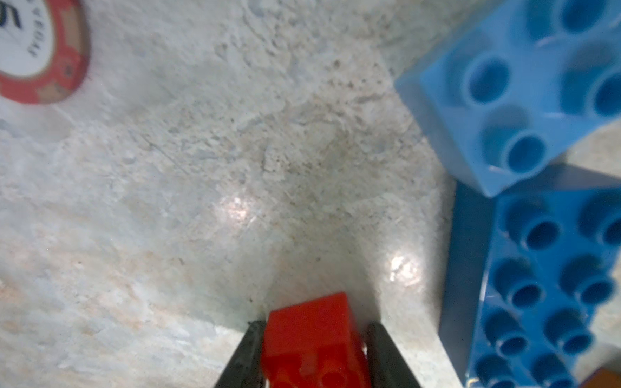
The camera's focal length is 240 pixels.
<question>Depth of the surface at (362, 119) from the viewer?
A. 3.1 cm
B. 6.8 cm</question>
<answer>B.</answer>
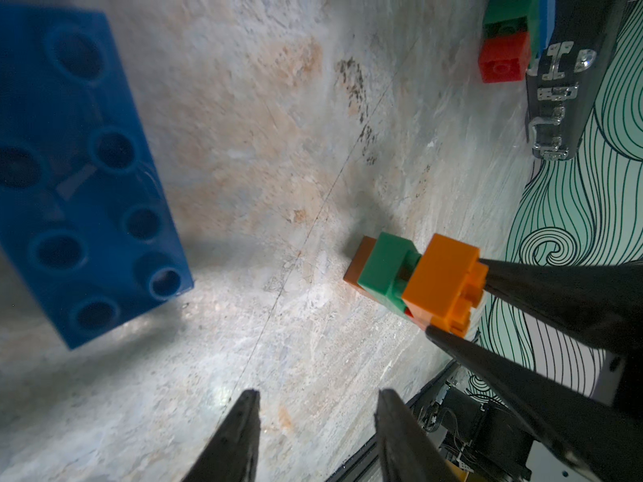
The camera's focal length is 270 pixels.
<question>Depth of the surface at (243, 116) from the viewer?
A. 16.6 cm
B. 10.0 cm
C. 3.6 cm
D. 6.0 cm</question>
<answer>B.</answer>
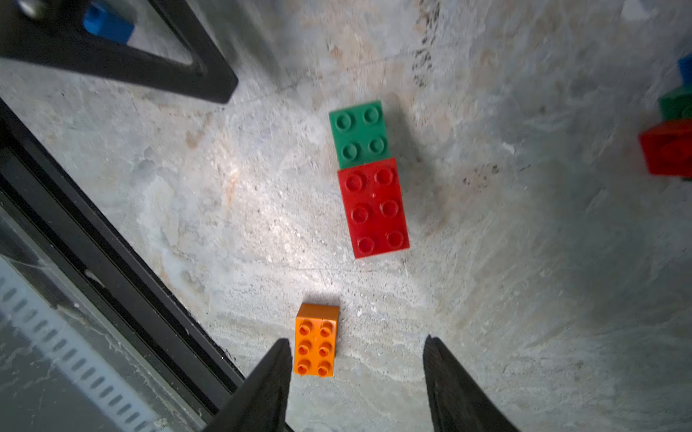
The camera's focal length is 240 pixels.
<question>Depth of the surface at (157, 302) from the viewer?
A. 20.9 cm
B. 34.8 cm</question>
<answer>A.</answer>
